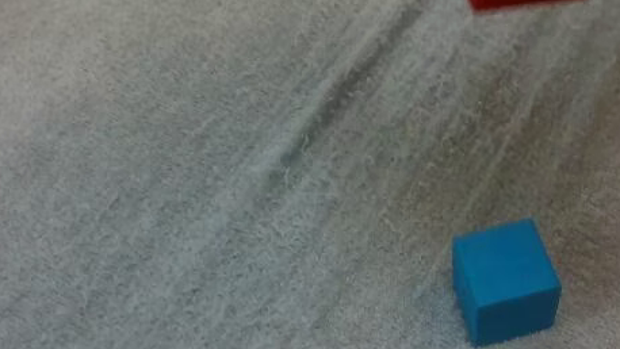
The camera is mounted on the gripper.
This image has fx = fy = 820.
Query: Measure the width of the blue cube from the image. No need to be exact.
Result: 5 cm
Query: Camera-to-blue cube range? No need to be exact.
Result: 37 cm
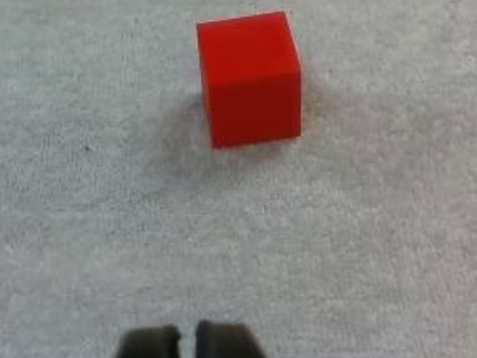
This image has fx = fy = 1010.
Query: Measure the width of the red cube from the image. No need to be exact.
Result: 4 cm
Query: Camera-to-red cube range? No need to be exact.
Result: 41 cm
